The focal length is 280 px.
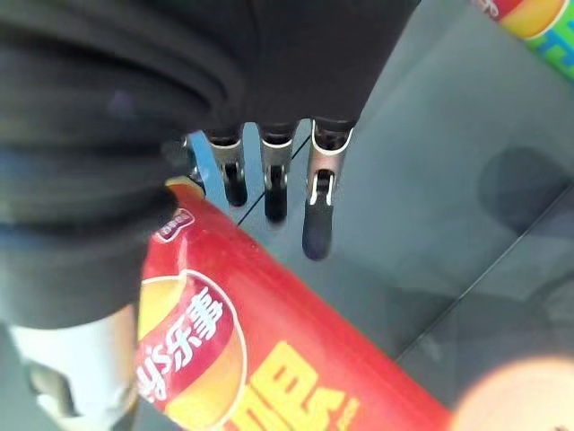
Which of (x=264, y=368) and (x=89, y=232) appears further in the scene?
(x=264, y=368)

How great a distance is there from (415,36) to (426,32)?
0.01 m

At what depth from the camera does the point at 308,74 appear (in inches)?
2.91

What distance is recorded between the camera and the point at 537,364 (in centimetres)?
19.3

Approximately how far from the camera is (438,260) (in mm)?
290

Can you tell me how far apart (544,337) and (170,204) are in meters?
0.27

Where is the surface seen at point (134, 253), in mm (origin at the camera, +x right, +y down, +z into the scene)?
(-32, 6, 65)

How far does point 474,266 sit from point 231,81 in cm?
31.0

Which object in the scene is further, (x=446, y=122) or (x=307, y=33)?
(x=446, y=122)

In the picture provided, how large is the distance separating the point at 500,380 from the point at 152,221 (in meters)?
0.27

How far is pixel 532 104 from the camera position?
10.35 inches

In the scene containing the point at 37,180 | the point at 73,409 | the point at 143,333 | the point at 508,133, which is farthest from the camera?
the point at 508,133

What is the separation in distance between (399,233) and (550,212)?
13.5 cm

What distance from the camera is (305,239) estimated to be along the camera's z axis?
15.5cm

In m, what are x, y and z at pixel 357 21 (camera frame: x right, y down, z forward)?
(0.018, -0.044, 0.060)

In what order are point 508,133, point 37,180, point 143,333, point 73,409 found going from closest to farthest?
point 37,180
point 73,409
point 143,333
point 508,133

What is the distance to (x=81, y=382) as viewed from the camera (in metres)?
0.07

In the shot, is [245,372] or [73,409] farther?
[245,372]

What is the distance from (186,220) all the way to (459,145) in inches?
11.26

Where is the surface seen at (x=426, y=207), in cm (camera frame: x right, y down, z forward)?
(15.6, -2.1, 28.9)

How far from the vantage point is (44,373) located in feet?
0.21

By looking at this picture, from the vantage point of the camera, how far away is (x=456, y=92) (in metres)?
0.28

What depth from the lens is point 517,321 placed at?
23.7 centimetres
